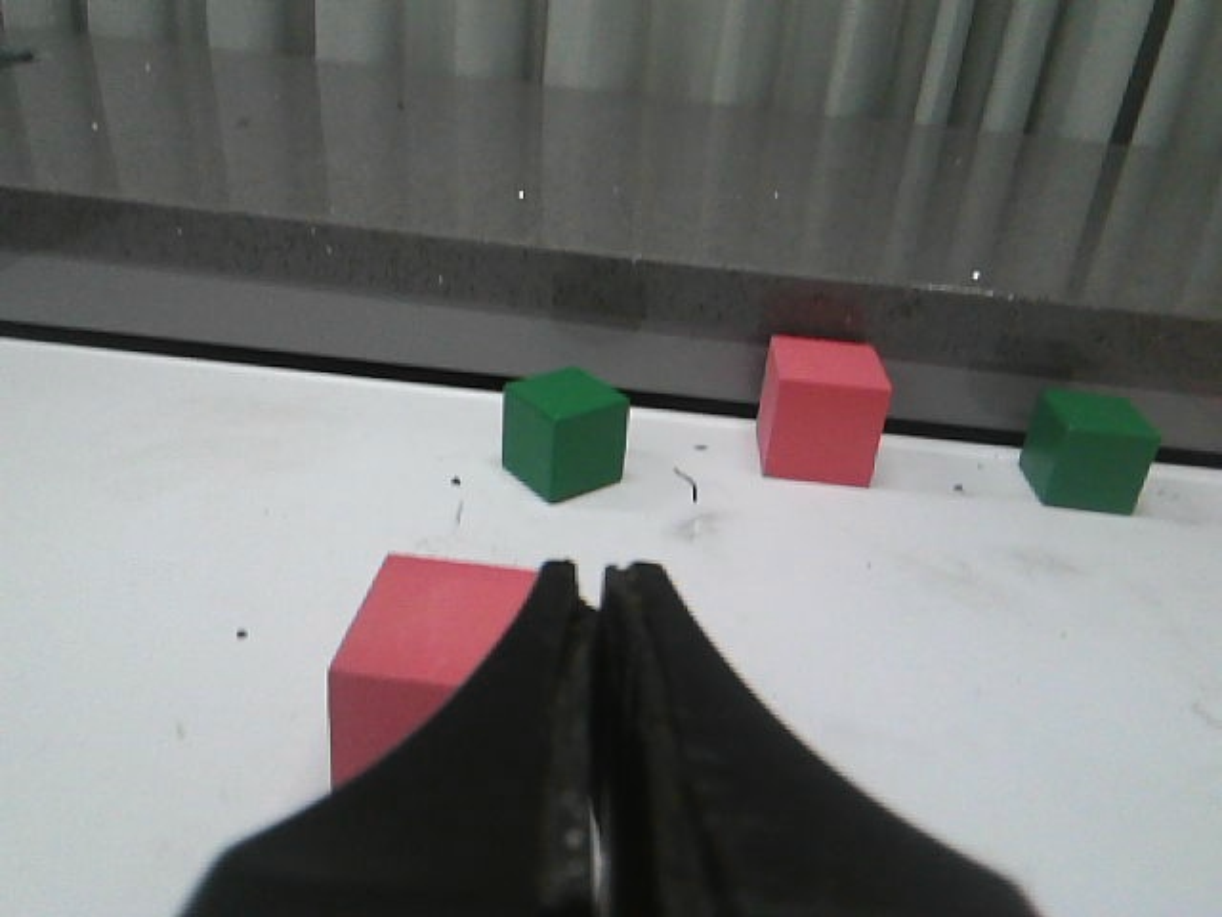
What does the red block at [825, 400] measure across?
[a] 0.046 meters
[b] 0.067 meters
b
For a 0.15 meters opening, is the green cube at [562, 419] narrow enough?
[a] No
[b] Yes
b
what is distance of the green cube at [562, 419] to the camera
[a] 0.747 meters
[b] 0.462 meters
b
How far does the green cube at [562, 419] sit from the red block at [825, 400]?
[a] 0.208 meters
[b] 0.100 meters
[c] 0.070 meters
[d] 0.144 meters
d
